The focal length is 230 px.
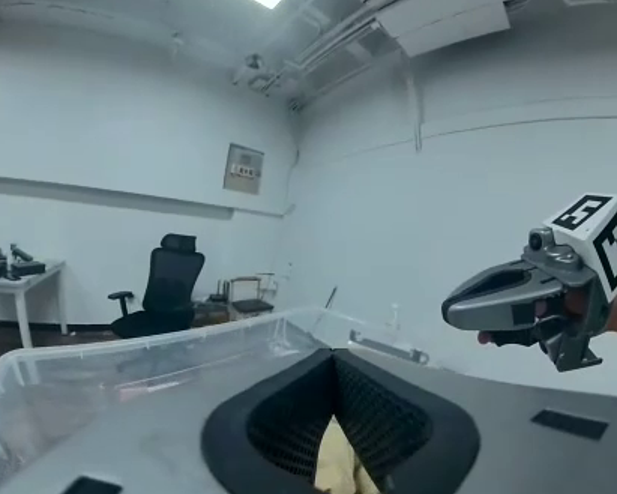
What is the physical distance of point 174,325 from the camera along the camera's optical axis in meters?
1.709

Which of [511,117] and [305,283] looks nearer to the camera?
[511,117]

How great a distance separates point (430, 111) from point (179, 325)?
2.757 metres

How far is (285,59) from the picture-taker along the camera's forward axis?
82.07 inches

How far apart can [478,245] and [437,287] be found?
16.68 inches

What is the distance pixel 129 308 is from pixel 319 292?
210.8 cm

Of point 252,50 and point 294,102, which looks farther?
point 294,102

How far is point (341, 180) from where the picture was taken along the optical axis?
7.716 feet

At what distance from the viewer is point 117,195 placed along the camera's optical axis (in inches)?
76.51

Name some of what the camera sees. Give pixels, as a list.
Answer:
- tan garment (346,485)

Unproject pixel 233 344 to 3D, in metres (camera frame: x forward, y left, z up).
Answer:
(0.418, 0.147, -0.190)

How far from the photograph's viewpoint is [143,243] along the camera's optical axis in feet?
7.108

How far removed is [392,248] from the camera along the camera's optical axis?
6.031ft

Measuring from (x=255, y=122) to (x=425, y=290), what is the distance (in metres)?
2.700

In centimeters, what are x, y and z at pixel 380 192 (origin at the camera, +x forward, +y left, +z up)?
(195.3, -64.7, 49.0)

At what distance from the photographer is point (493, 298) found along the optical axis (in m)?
0.159

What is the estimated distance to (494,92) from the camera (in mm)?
1152

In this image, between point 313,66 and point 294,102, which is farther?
point 294,102
